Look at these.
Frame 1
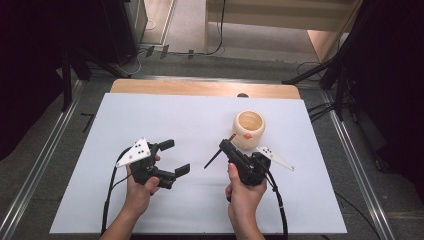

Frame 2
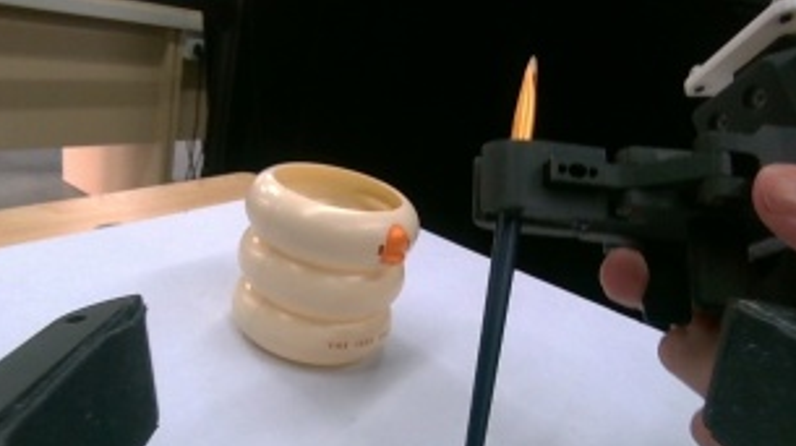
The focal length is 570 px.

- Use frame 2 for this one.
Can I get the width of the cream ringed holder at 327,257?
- Approximately 9.5 cm.
